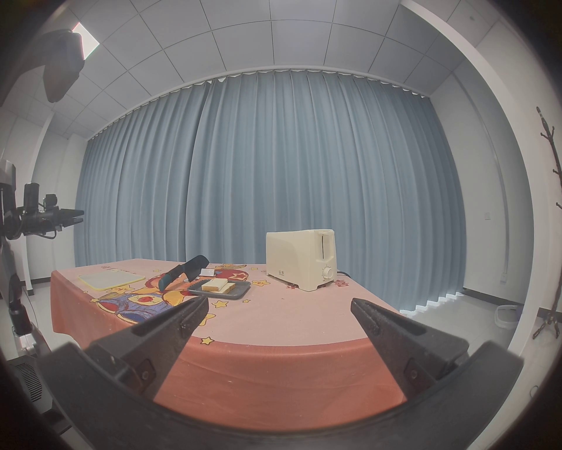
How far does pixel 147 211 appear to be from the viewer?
1.333 meters

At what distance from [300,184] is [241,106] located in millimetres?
1093

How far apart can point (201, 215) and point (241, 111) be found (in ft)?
3.744

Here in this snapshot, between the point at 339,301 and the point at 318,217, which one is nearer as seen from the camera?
the point at 339,301

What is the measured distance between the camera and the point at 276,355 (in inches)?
6.26

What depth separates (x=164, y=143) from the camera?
4.364 ft

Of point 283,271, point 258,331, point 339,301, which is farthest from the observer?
point 283,271

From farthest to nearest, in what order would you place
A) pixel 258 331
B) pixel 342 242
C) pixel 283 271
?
pixel 342 242, pixel 283 271, pixel 258 331

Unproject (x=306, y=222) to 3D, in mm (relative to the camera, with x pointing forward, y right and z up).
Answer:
(1256, 215, 26)

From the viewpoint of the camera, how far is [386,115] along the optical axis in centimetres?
127.7

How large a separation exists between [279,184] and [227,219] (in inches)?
20.99

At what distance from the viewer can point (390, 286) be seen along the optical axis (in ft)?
3.945

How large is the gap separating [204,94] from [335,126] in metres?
1.575

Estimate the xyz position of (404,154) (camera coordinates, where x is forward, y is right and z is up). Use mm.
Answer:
(1243, 1305, 753)

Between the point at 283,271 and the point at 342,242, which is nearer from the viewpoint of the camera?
the point at 283,271

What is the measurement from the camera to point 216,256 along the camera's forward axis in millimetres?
1279

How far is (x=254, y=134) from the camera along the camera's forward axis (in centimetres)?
129.9

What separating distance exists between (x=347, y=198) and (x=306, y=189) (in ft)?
1.210

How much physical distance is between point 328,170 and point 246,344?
4.454 ft

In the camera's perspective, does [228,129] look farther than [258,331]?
Yes

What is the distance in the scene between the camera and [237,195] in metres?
1.283

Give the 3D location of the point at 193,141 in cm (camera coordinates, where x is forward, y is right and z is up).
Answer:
(132.5, -89.6, 86.6)

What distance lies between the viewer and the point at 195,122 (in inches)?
51.97
